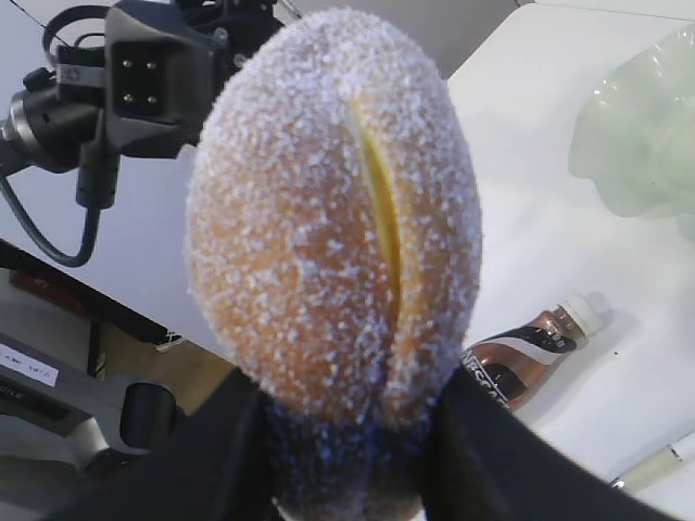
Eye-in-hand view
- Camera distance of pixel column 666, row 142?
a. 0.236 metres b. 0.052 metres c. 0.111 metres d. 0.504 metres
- d
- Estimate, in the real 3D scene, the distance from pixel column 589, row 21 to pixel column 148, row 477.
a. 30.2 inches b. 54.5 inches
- a
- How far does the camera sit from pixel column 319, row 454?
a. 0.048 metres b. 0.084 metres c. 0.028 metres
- b
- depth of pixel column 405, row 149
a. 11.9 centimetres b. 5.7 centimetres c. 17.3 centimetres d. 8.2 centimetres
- d
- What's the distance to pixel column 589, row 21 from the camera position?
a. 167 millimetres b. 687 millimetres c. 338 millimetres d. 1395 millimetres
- b
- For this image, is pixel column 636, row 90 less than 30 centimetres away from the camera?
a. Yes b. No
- b
